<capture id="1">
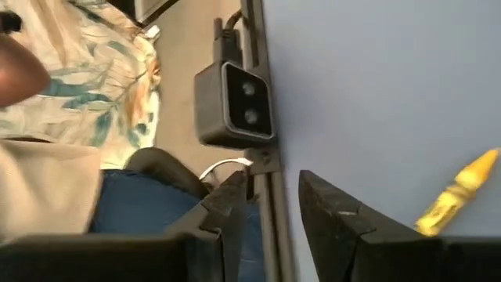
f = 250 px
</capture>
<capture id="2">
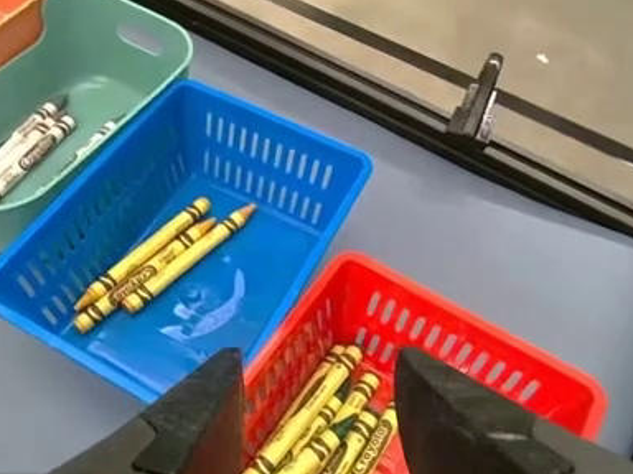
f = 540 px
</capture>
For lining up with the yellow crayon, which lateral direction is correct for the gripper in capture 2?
Left
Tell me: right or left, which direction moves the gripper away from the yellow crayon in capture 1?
Left
